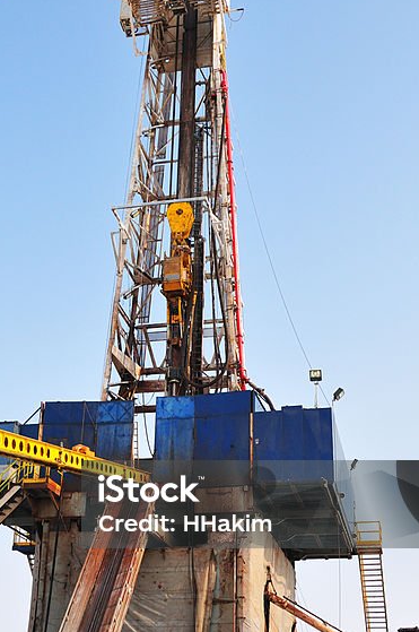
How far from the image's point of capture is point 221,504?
79.0 ft

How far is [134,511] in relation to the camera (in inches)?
911

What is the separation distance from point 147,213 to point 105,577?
559 inches

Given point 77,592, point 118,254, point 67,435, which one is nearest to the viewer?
point 77,592

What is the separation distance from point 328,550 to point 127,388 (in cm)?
897

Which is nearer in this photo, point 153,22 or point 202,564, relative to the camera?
point 202,564

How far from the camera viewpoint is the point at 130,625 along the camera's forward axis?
22.9 metres

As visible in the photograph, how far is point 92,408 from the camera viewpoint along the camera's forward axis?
1016 inches

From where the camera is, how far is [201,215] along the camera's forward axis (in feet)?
103

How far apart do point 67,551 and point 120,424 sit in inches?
149

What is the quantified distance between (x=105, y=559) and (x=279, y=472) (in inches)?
204

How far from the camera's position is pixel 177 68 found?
34.1 metres

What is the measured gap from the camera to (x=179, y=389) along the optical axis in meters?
27.7

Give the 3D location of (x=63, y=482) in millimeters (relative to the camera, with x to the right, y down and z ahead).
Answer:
(-3950, 4496, 24180)

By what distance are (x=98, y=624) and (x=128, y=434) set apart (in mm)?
6196

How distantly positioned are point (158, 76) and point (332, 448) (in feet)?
55.5

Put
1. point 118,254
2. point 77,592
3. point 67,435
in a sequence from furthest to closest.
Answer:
point 118,254 > point 67,435 > point 77,592

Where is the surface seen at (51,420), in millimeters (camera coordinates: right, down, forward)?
(-4578, 3005, 25797)

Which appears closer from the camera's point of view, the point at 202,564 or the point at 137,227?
the point at 202,564

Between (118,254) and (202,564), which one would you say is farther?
(118,254)

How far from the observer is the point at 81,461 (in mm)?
21809

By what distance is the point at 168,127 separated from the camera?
33.1m

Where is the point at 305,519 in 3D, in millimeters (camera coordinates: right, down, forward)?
(2882, 6134, 27334)
